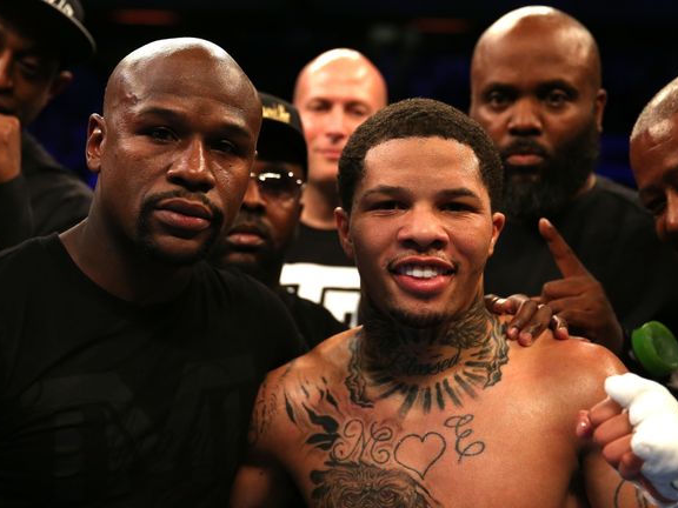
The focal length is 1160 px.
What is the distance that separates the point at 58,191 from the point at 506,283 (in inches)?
43.9

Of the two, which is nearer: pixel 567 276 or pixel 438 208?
pixel 438 208

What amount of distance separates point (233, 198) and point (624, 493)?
0.71 meters

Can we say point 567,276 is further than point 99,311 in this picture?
Yes

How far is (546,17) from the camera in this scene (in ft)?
9.13

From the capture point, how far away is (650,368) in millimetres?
2200

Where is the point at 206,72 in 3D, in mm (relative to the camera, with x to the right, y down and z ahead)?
(-199, -273, 1733)

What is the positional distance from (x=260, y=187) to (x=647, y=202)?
82cm

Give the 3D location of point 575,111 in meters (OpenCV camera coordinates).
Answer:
(0.55, -0.33, 2.70)

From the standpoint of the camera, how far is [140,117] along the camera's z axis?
5.59 feet

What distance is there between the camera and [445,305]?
5.77 ft

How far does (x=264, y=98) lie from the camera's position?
2.62 meters

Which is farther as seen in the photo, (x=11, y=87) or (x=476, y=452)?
(x=11, y=87)

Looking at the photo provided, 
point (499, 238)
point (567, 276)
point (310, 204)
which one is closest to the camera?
point (567, 276)

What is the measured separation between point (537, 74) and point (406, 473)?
1.26 m

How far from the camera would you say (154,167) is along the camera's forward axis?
169cm

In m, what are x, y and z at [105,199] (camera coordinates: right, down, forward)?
(-0.35, -0.08, 1.72)

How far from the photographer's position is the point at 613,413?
1.43m

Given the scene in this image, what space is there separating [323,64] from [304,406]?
72.0 inches

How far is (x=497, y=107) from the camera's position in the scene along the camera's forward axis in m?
2.72

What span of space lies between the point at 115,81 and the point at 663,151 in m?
1.10

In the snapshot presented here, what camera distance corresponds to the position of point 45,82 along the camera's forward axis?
277 centimetres

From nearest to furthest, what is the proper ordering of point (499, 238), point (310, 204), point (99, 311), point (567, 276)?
point (99, 311), point (567, 276), point (499, 238), point (310, 204)
